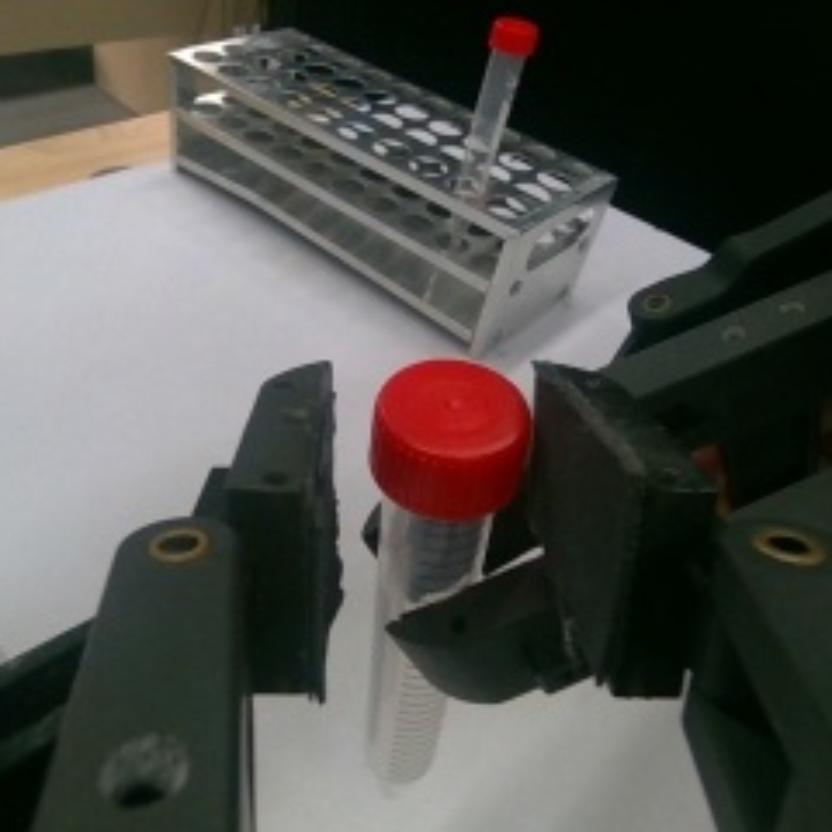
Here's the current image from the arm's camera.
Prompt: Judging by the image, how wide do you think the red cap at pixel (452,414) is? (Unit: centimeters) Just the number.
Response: 2.2

